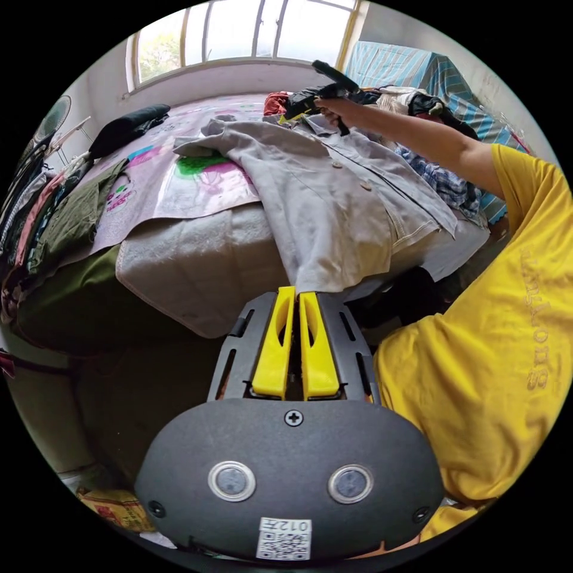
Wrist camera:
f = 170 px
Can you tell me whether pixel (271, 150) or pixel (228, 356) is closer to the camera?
Pixel (228, 356)
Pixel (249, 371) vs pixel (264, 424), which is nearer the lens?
Pixel (264, 424)
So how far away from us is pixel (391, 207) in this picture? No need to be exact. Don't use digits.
Three hundred seven millimetres
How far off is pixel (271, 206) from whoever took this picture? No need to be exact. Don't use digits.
Two hundred twenty-seven millimetres
